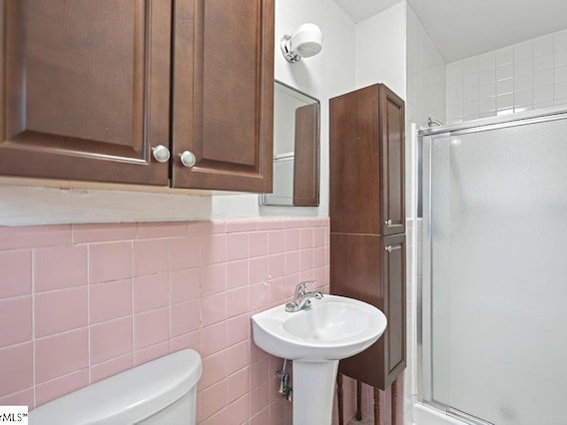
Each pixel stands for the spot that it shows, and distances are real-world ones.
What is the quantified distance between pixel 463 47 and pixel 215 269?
246cm

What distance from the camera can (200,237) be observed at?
98 centimetres

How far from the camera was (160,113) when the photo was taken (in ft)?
1.97

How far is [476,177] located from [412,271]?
66 centimetres

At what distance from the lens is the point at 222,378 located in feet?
3.44

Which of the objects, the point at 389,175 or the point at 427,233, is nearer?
the point at 389,175

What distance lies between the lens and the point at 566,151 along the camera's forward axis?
1427mm

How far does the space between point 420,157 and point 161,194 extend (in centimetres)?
154

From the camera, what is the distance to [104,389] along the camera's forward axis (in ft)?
2.38

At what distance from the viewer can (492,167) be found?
64.3 inches

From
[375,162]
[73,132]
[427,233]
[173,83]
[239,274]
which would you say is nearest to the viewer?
[73,132]

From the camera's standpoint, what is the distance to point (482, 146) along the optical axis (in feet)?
5.46

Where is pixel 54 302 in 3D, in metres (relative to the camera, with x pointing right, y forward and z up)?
(-0.53, 0.69, -0.21)

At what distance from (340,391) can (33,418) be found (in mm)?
1328

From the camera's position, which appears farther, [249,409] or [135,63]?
[249,409]

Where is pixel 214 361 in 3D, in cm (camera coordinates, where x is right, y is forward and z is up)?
(-24, 102, -52)

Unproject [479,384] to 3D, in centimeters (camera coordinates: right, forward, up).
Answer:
(114, 168, -100)

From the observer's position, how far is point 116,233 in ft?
2.59

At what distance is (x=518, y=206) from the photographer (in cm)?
156

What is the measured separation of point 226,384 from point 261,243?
52 cm

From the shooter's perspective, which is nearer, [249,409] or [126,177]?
[126,177]

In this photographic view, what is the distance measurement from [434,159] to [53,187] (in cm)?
188

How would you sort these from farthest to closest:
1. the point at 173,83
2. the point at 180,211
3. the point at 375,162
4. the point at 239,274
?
the point at 375,162
the point at 239,274
the point at 180,211
the point at 173,83
